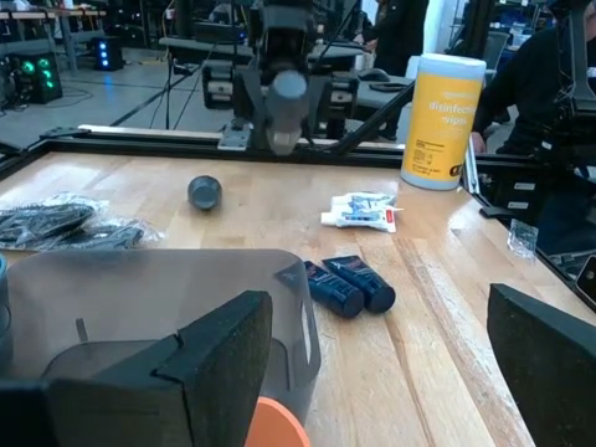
- Lining up with the grey bin at 164,298 — what's the left/right and up/down move for the gripper? (Unit: millimeters)
- Left 149 mm, down 104 mm
- how far ahead of the gripper tips is the grey bin at 164,298 along its axis
(Unit: millimeters)
- 179 mm
